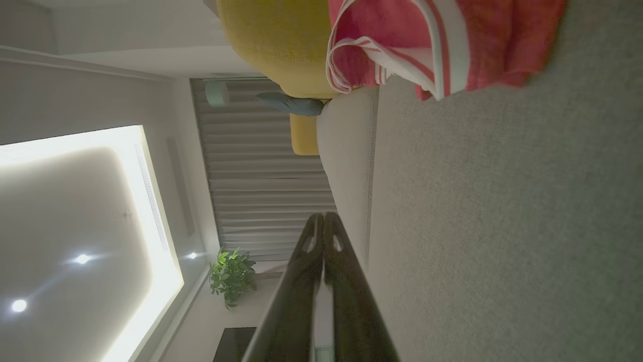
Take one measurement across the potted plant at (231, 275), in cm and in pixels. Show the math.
Real size ≈ 70.4 cm
Opposite edges: (212, 291), (250, 260)
Apparent size = √((250 - 212)² + (291 - 260)²) = 49 px
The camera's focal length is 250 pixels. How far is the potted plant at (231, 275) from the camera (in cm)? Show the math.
Depth = focal length × real size / apparent size = 250 × 70.4 / 49 = 359.2 cm
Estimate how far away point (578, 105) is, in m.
0.10
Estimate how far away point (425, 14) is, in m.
0.12
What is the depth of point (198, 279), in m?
3.94
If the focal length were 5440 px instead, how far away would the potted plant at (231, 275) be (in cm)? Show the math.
Depth = focal length × real size / apparent size = 5440 × 70.4 / 49 = 7815.8 cm
